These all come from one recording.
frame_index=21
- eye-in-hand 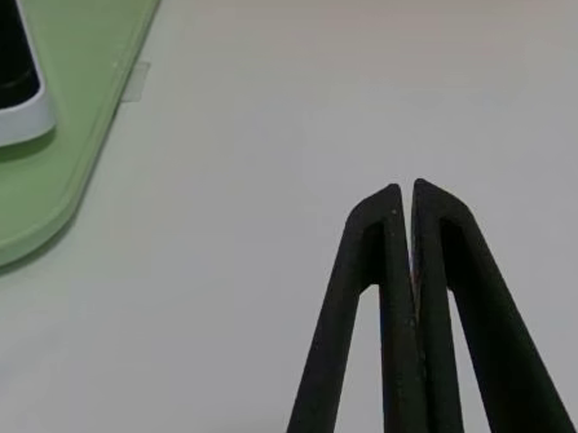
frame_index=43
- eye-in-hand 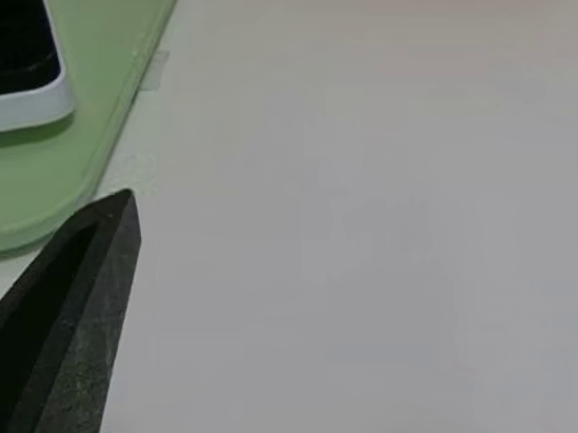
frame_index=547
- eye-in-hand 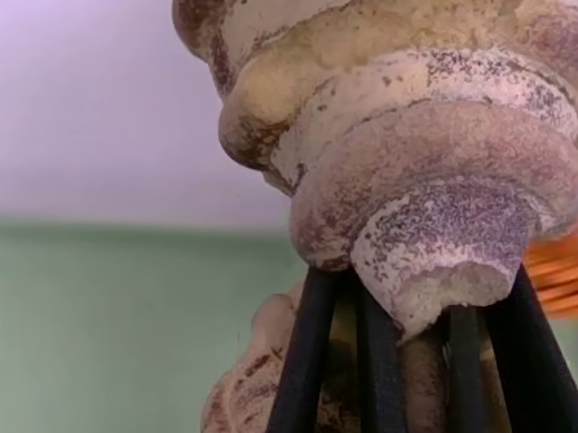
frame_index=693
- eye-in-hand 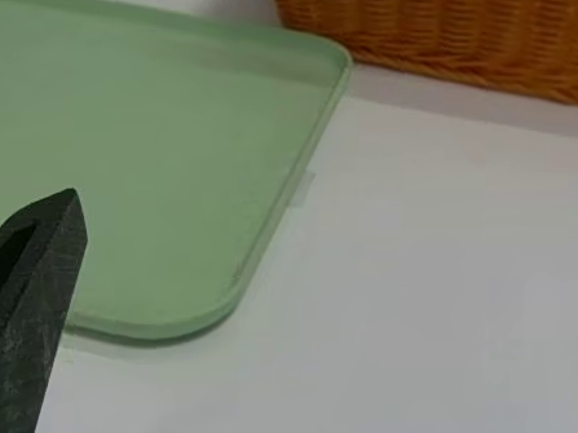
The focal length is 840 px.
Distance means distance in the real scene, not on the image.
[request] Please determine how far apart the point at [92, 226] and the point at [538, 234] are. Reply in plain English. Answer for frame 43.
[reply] Roughly 7.8 in in a straight line.
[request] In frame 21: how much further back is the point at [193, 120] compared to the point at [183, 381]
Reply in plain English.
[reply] Approximately 3.8 in.
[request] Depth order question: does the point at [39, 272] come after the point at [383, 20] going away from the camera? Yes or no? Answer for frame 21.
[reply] No
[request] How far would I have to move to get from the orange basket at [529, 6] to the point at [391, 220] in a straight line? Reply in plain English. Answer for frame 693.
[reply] It's about 6.1 in.
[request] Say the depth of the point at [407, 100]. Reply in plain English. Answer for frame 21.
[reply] Its depth is about 13.2 in.
